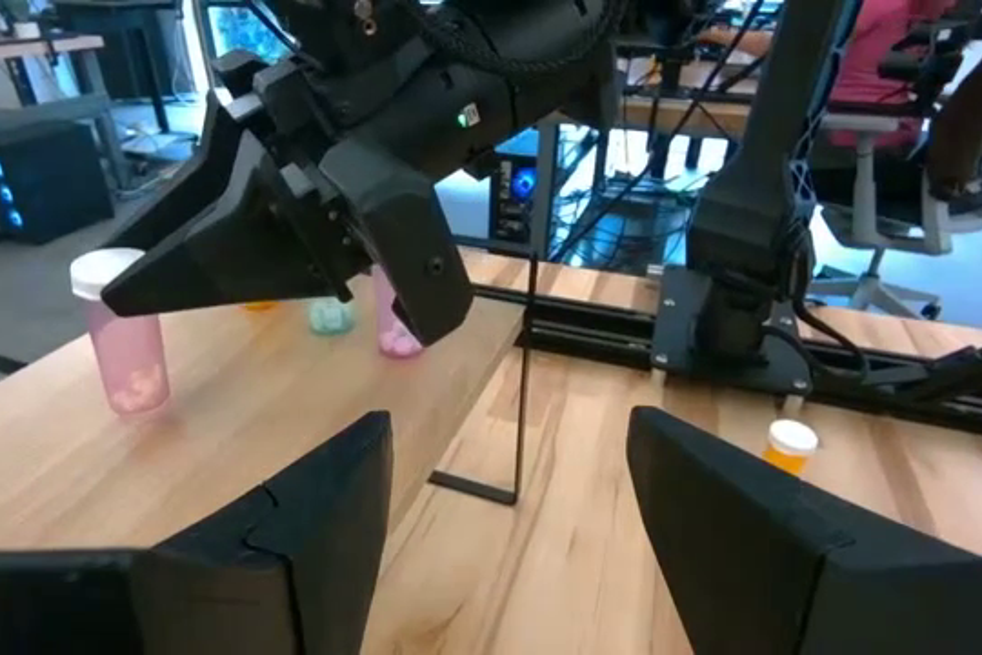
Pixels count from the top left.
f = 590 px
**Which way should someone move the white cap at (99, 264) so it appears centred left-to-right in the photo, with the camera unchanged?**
right

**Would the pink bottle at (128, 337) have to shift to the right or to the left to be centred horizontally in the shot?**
right

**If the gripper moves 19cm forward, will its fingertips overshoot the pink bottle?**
yes

